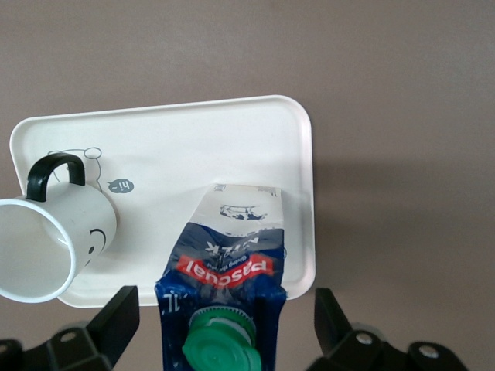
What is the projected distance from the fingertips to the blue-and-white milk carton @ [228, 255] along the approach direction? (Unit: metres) 0.015 m more.
